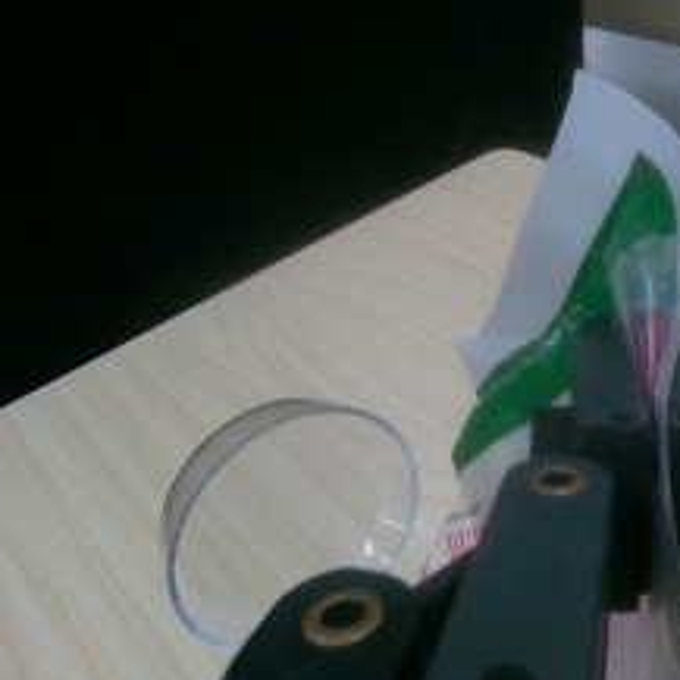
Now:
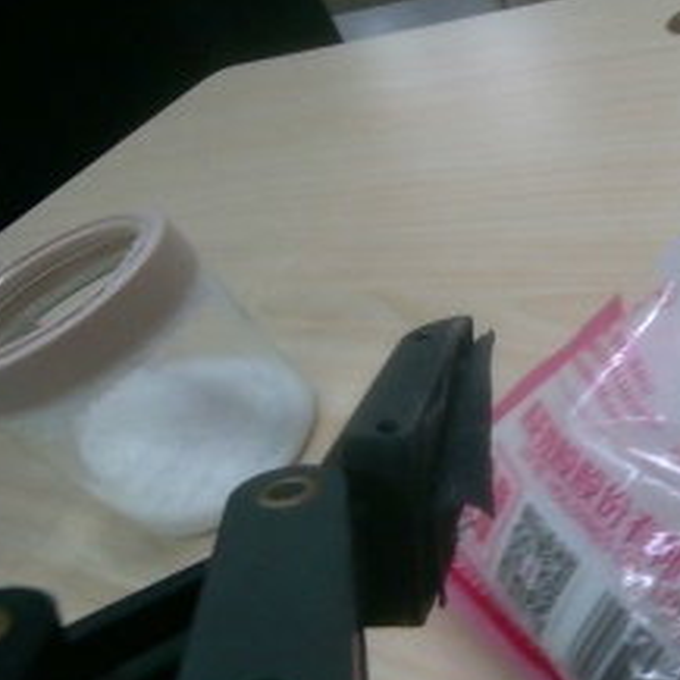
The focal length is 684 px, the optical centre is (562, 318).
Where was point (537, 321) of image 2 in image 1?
out of view
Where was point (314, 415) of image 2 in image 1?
out of view
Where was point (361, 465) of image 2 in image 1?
on the gripper
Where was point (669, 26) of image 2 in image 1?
out of view
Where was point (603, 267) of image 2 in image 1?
out of view
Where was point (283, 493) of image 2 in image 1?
on the gripper
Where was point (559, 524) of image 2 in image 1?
out of view
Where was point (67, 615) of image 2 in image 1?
out of view
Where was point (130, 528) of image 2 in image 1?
out of view
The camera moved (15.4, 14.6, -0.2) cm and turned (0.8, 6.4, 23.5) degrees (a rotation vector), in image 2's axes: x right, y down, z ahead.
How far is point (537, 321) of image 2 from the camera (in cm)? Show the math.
In image 1: out of view, so can't triangulate
Depth by eye ≈ 27.1 cm
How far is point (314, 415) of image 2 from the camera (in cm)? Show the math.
In image 1: out of view, so can't triangulate
Depth by eye ≈ 27.1 cm
